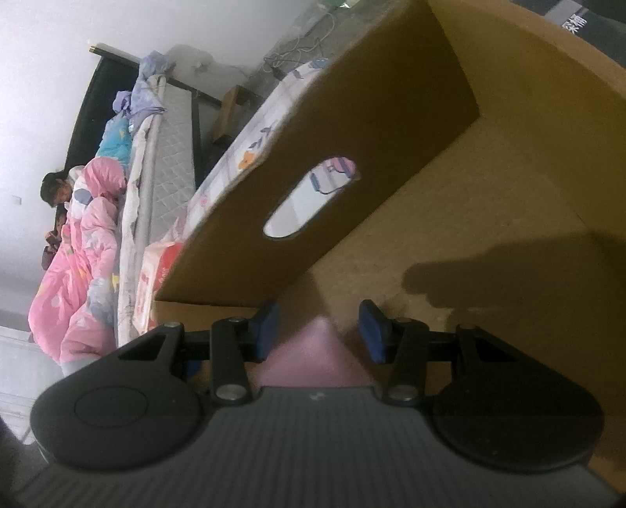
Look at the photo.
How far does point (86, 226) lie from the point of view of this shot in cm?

74.0

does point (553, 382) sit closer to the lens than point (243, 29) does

Yep

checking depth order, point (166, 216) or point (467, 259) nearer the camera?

point (467, 259)

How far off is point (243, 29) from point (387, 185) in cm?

164.8

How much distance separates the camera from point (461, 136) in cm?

17.2

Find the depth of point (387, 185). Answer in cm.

19.4

